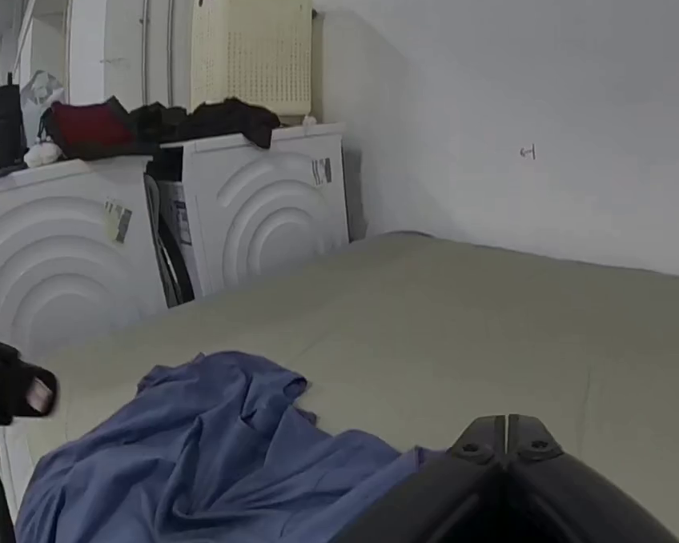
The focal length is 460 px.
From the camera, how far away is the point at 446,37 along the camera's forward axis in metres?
1.19

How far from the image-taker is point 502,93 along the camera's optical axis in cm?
110.6

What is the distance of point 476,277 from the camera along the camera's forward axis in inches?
37.75

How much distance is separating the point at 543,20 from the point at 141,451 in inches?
48.06

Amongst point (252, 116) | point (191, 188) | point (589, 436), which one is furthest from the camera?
point (252, 116)

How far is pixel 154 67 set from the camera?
1.80 m

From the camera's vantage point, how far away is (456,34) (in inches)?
45.71

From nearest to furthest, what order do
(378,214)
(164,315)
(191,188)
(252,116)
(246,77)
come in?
1. (164,315)
2. (191,188)
3. (252,116)
4. (246,77)
5. (378,214)

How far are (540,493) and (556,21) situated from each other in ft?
3.92

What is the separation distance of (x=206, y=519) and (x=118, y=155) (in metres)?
0.80

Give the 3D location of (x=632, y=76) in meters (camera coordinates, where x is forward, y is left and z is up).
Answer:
(0.835, -0.658, 0.465)

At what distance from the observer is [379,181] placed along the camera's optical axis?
1.53m

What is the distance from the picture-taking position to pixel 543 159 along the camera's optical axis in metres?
1.07

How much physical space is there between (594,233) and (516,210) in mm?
234

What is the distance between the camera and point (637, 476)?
1.179 feet

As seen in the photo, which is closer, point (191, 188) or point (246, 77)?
point (191, 188)

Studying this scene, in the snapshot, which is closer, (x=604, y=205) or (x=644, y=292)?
(x=644, y=292)

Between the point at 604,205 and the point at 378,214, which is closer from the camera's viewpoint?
the point at 604,205

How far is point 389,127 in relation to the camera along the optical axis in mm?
1435

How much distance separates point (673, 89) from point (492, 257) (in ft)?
1.99

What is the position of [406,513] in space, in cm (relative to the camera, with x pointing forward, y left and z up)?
(7.5, -0.9, -4.3)

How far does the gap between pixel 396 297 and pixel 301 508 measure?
1.760 feet

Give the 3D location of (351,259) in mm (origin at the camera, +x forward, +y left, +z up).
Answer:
(1176, -31, 30)
